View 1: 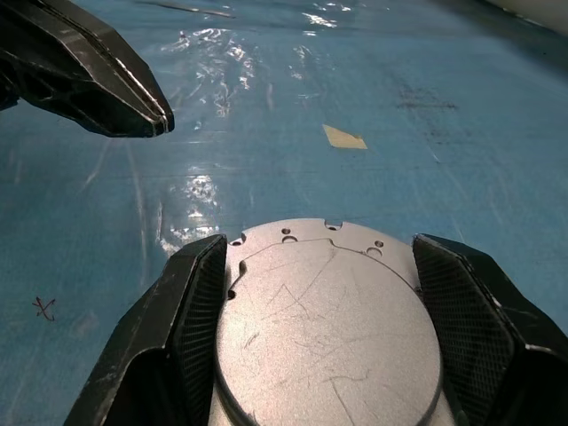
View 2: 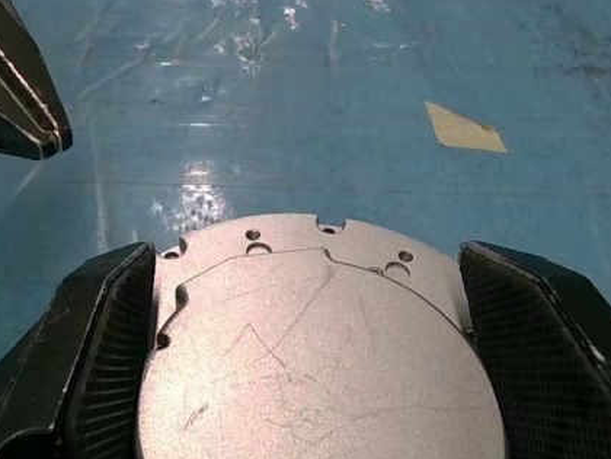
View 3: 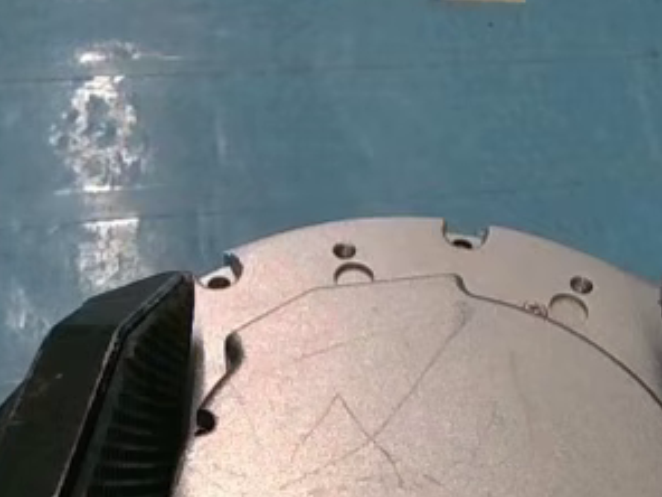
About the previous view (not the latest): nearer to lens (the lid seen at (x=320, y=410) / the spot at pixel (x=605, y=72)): lid seen at (x=320, y=410)
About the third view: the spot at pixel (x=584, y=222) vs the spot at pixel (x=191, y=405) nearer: spot at pixel (x=191, y=405)
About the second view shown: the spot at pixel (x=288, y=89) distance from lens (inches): 9.0
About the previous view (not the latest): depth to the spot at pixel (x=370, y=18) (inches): 11.0
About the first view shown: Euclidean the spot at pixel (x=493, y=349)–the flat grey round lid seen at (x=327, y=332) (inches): 1.3
